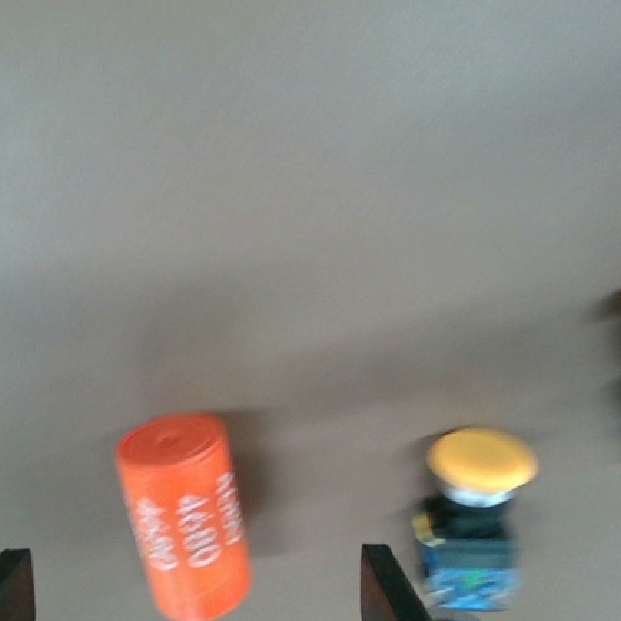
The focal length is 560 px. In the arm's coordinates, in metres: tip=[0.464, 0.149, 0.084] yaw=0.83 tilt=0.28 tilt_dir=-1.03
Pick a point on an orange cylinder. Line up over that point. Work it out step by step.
Orange cylinder: at (175, 465)
Where the gripper would land: (222, 446)
Offset right in the image ≈ -0.017 m
Offset up in the image ≈ -0.001 m
Image right, in the arm's axes = (cos(yaw), sin(yaw)) = (cos(0.83), sin(0.83)) = (0.675, 0.738)
Image up, in the arm's axes = (-sin(yaw), cos(yaw)) = (-0.738, 0.675)
Move = offset right × image right + offset up × image up = -0.017 × (0.675, 0.738) + (-0.001) × (-0.738, 0.675) = (-0.011, -0.013) m
Goal = tip + move = (0.464, 0.149) + (-0.011, -0.013) = (0.453, 0.136) m
Length of the move = √((-0.011)² + (-0.013)²) = 0.017 m
Lined up before moving (within 0.02 m)? 0.017 < 0.02, so yes
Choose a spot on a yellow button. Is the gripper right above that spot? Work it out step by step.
Yellow button: at (477, 458)
Where the gripper would land: (222, 446)
Offset right in the image ≈ 0.105 m
Offset up in the image ≈ -0.008 m
Image right, in the arm's axes = (cos(yaw), sin(yaw)) = (cos(0.83), sin(0.83)) = (0.675, 0.738)
Image up, in the arm's axes = (-sin(yaw), cos(yaw)) = (-0.738, 0.675)
Move = offset right × image right + offset up × image up = 0.105 × (0.675, 0.738) + (-0.008) × (-0.738, 0.675) = (0.077, 0.072) m
Goal = tip + move = (0.464, 0.149) + (0.077, 0.072) = (0.541, 0.221) m
Length of the move = √(0.077² + 0.072²) = 0.105 m
Lined up (within 0.02 m)? 0.105 ≥ 0.02, so no
